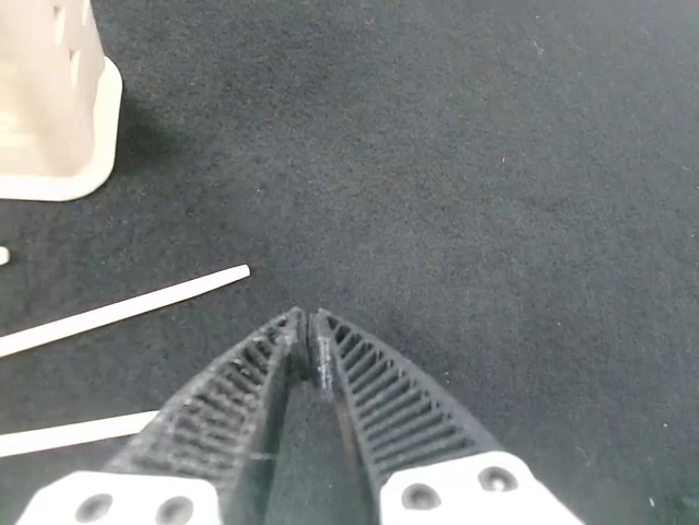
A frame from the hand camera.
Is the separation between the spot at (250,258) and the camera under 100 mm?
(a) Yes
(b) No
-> b
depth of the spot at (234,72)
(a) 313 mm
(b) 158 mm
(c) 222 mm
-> c
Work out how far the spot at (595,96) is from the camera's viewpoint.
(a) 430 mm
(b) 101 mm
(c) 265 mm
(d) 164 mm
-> c
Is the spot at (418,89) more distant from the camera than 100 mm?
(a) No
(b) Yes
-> b
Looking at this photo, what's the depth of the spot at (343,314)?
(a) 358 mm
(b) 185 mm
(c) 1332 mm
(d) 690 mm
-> b
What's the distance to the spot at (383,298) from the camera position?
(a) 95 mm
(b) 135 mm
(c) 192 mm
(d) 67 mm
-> c
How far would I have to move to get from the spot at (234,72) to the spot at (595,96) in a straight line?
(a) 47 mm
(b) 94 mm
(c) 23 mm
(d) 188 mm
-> d
